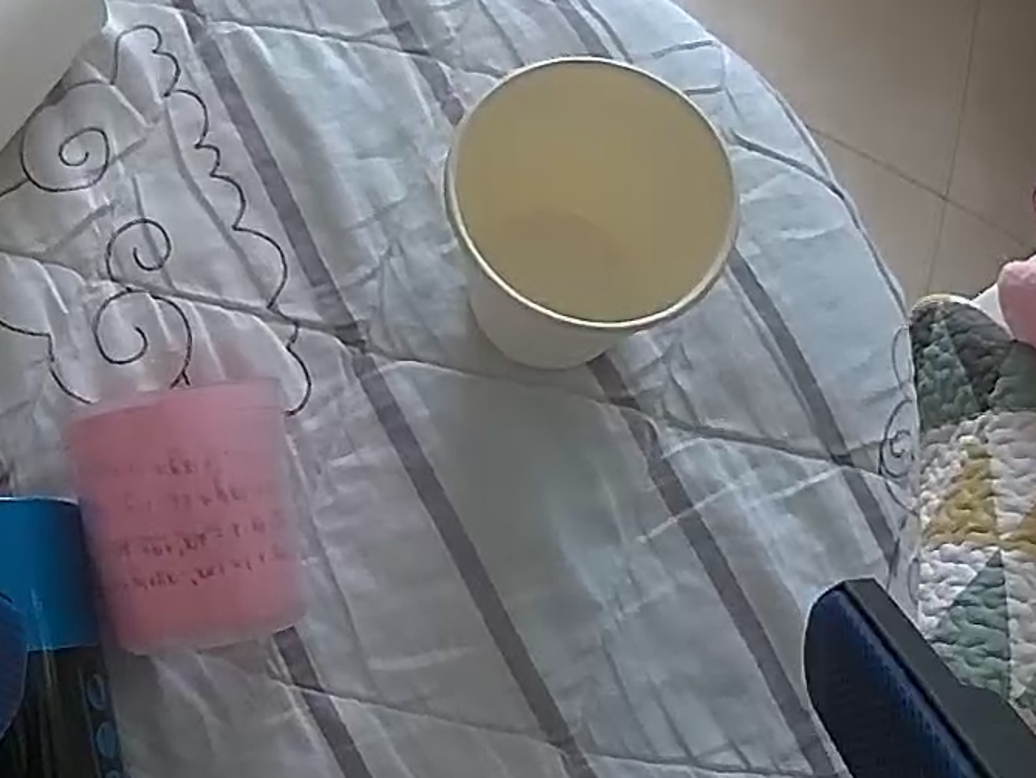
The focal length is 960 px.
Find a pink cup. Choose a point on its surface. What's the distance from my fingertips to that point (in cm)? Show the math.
Where the fingertips would meet: at (405, 563), depth: about 13.1 cm
Pink cup: at (183, 481), depth: about 24.5 cm
Ahead = object depth - fingertip depth = 24.5 - 13.1 = 11.4 cm
Right of the fingertips: about -5.9 cm
Down from the fingertips: about 0.9 cm
Total distance = sqrt(ahead^2 + right^2 + down^2) = sqrt(11.4^2 + (-5.9)^2 + 0.9^2) = 12.9 cm
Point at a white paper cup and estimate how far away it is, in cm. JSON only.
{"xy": [587, 180], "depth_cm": 24.1}
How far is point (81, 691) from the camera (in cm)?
23.9
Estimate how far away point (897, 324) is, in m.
0.330
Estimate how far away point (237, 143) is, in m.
0.336
